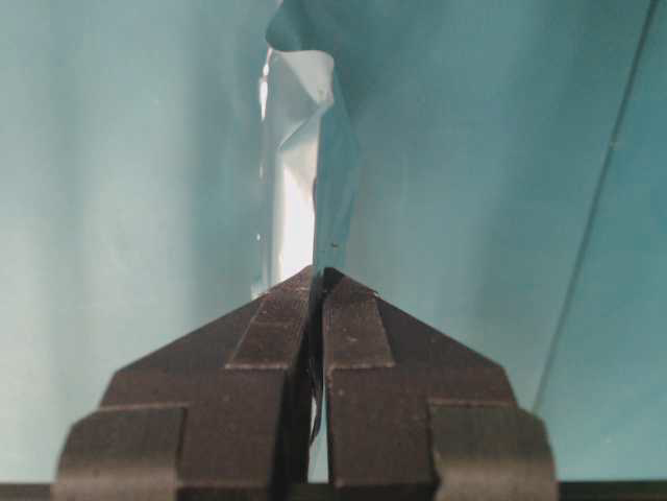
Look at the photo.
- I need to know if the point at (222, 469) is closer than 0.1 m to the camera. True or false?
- true
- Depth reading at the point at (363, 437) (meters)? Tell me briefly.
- The estimated depth of the point at (363, 437) from the camera is 0.079 m.
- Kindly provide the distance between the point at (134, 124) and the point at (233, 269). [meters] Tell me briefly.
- Measured point to point, the point at (134, 124) and the point at (233, 269) are 0.079 m apart.
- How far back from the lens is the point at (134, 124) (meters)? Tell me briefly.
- The camera sees the point at (134, 124) at a depth of 0.278 m.
